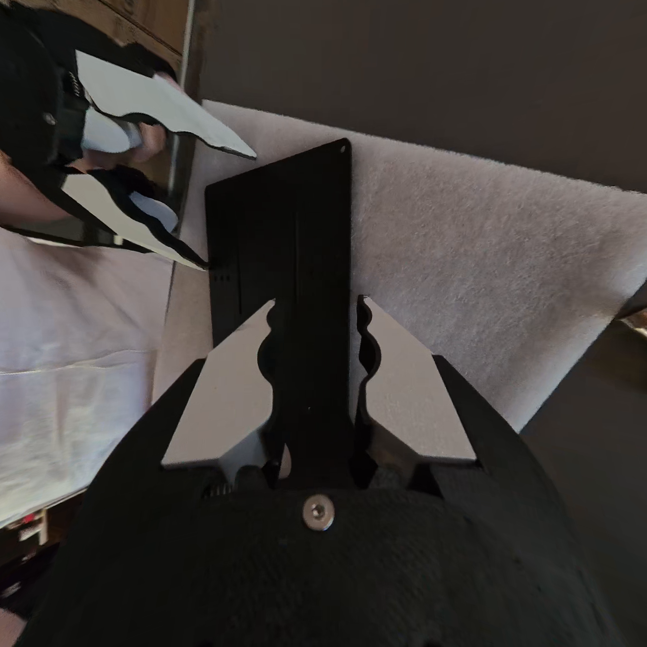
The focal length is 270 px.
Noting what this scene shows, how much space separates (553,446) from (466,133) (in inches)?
5.46

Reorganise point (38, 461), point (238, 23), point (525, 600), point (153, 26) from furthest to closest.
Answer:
point (153, 26) > point (38, 461) > point (238, 23) > point (525, 600)

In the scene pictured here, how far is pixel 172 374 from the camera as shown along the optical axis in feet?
0.922

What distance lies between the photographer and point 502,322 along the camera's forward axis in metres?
0.117

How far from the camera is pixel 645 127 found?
0.298 ft

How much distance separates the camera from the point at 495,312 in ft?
0.389

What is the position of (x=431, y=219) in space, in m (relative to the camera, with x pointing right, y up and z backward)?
(0.051, 0.049, -0.129)

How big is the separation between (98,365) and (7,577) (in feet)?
10.399

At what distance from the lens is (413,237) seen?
0.134 metres

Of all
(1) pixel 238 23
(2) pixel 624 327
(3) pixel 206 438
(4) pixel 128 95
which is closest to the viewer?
(3) pixel 206 438

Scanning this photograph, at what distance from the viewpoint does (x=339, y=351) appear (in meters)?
0.163

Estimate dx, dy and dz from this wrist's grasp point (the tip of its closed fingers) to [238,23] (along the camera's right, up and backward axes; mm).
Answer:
(-56, 189, -30)

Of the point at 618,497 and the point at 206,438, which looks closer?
the point at 206,438

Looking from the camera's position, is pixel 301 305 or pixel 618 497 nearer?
pixel 618 497

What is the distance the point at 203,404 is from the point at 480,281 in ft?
0.393

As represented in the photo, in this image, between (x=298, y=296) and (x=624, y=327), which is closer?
(x=624, y=327)

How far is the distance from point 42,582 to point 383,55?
3.247 meters

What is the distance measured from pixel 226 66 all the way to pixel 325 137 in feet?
0.361

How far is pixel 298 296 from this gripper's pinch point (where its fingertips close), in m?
0.027

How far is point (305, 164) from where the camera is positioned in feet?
0.530

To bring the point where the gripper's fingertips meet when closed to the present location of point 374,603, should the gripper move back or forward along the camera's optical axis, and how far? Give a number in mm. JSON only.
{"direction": "back", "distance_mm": 113}

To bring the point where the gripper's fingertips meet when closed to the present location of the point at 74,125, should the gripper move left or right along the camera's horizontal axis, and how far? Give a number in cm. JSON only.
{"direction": "left", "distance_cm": 15.8}

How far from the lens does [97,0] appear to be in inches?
56.96

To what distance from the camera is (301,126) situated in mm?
163

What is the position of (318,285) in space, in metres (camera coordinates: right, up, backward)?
(-0.003, 0.023, -0.165)

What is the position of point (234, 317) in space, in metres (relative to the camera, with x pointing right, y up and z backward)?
(-0.070, 0.005, -0.212)

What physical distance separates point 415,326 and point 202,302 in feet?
0.605
